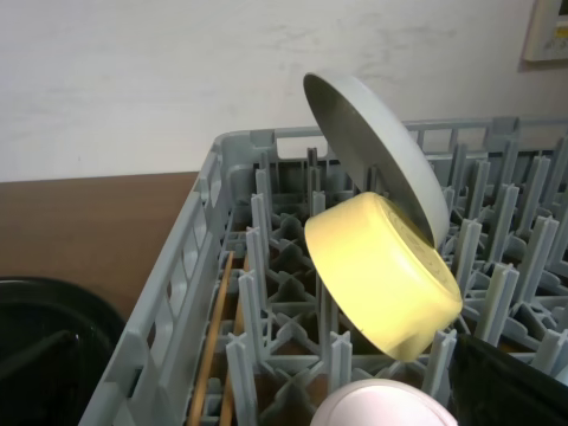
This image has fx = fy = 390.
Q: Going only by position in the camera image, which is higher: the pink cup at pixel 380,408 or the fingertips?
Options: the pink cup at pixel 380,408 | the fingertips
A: the fingertips
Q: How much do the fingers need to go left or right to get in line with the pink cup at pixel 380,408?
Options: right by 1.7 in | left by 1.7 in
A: right by 1.7 in
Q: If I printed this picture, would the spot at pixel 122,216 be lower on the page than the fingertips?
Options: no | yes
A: no
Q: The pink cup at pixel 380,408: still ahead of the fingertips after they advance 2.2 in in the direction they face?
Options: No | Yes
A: No
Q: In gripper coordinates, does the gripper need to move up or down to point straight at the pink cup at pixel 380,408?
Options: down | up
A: down
